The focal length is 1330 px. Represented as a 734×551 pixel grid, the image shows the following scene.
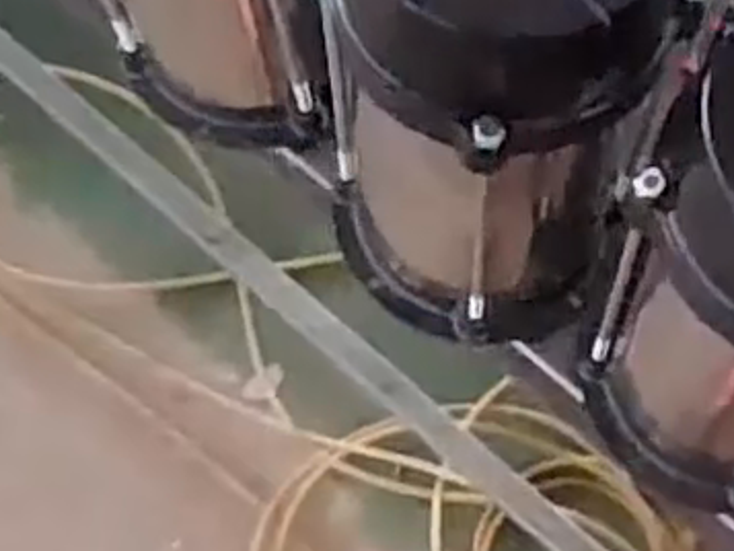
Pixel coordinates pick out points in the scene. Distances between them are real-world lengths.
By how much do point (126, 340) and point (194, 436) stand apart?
0.124 meters

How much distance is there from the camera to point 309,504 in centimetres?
137.2

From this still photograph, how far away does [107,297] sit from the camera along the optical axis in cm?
143.9

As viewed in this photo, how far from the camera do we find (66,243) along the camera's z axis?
1561 millimetres

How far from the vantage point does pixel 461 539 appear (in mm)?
1334

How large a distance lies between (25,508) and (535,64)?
3.366 ft

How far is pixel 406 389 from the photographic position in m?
1.252

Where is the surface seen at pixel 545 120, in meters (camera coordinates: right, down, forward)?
(0.062, -0.053, 0.454)

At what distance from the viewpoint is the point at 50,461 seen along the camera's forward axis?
137.7 cm

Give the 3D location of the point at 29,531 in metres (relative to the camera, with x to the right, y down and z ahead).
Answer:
(-0.322, 0.248, 1.344)

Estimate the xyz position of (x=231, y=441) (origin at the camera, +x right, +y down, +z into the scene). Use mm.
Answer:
(-139, 173, 1421)

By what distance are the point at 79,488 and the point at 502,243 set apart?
2.826ft

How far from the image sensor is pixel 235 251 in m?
1.318

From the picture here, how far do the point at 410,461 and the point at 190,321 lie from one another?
278 mm

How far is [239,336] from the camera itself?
4.773 feet

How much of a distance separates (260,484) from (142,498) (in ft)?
0.383

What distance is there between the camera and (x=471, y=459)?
1210 millimetres
